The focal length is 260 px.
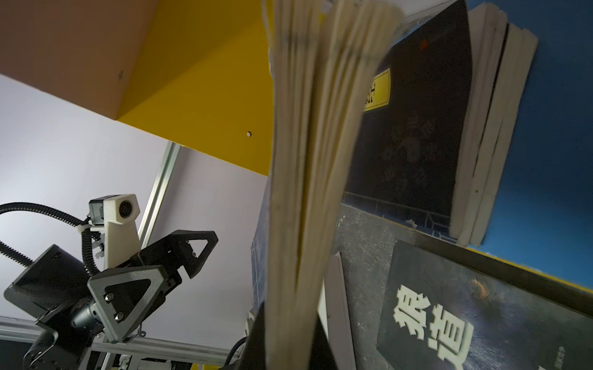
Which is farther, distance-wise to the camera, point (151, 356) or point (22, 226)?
point (151, 356)

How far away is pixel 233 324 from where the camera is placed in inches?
33.11

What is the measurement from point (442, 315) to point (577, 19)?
0.271 metres

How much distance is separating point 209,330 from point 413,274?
71.5 centimetres

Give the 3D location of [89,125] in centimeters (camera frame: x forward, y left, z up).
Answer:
(56.7, 48.0, 13.1)

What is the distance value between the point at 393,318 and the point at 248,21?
0.389m

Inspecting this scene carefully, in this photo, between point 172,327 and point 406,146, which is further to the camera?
point 172,327

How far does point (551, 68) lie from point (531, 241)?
0.319 feet

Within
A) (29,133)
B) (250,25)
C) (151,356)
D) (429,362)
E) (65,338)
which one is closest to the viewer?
(250,25)

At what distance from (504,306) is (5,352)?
1119 millimetres

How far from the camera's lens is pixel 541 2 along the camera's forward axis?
0.561 feet

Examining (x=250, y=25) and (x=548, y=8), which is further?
(x=250, y=25)

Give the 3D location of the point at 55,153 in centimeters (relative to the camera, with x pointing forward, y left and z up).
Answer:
(56.6, 55.8, 6.9)

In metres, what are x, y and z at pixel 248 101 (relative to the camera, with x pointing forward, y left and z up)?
(0.284, 0.054, 0.089)

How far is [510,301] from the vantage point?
252mm

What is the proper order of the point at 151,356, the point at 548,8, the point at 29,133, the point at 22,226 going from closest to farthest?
the point at 548,8, the point at 29,133, the point at 22,226, the point at 151,356

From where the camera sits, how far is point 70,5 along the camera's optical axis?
12.6 cm

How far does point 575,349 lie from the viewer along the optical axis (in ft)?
0.697

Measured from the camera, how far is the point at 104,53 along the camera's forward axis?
6.87 inches

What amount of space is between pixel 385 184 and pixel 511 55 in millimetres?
108

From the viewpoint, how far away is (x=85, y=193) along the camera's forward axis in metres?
0.603

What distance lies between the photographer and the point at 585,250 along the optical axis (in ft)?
0.417

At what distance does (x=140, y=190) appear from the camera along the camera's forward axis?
0.633m
